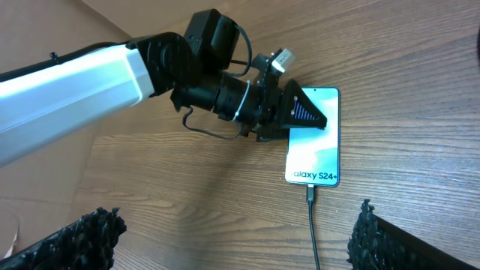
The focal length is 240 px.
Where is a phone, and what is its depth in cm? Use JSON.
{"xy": [312, 168], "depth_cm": 37.2}
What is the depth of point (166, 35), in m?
0.253
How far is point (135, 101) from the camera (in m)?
0.246
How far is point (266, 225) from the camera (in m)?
0.390
